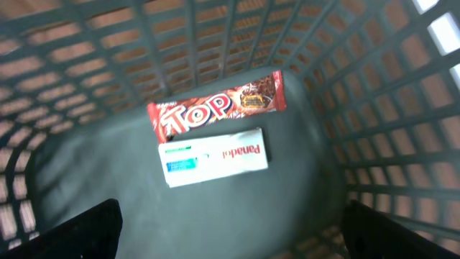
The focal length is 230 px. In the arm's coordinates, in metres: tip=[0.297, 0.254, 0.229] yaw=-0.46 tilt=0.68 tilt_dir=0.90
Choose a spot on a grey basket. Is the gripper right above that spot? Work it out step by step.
Grey basket: at (99, 57)
Where the gripper would land: (202, 189)
Offset right in the image ~ -0.090 m
Offset up in the image ~ 0.106 m
Image right, in the arm's axes = (cos(yaw), sin(yaw)) = (cos(-0.46), sin(-0.46)) = (0.896, -0.444)
Image up, in the arm's axes = (-sin(yaw), cos(yaw)) = (0.444, 0.896)
Move = offset right * image right + offset up * image up = -0.090 * (0.896, -0.444) + 0.106 * (0.444, 0.896) = (-0.034, 0.135) m
New position = tip + move = (0.297, 0.254) + (-0.034, 0.135) = (0.263, 0.389) m
Distance to move = sqrt((-0.034)**2 + 0.135**2) = 0.139 m
Lined up (within 0.02 m)? 0.139 >= 0.02, so no
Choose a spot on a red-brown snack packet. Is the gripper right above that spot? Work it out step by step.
Red-brown snack packet: at (256, 98)
Where the gripper would land: (202, 189)
Offset right in the image ~ 0.065 m
Offset up in the image ~ 0.118 m
Image right, in the arm's axes = (cos(yaw), sin(yaw)) = (cos(-0.46), sin(-0.46)) = (0.896, -0.444)
Image up, in the arm's axes = (-sin(yaw), cos(yaw)) = (0.444, 0.896)
Move = offset right * image right + offset up * image up = 0.065 * (0.896, -0.444) + 0.118 * (0.444, 0.896) = (0.111, 0.077) m
New position = tip + move = (0.297, 0.254) + (0.111, 0.077) = (0.408, 0.331) m
Distance to move = sqrt(0.111**2 + 0.077**2) = 0.135 m
Lined up (within 0.02 m)? 0.135 >= 0.02, so no
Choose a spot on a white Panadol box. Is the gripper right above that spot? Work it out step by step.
White Panadol box: at (203, 159)
Where the gripper would land: (202, 189)
Offset right in the image ~ -0.001 m
Offset up in the image ~ 0.036 m
Image right, in the arm's axes = (cos(yaw), sin(yaw)) = (cos(-0.46), sin(-0.46)) = (0.896, -0.444)
Image up, in the arm's axes = (-sin(yaw), cos(yaw)) = (0.444, 0.896)
Move = offset right * image right + offset up * image up = -0.001 * (0.896, -0.444) + 0.036 * (0.444, 0.896) = (0.015, 0.033) m
New position = tip + move = (0.297, 0.254) + (0.015, 0.033) = (0.312, 0.287) m
Distance to move = sqrt(0.015**2 + 0.033**2) = 0.036 m
Lined up (within 0.02 m)? 0.036 >= 0.02, so no
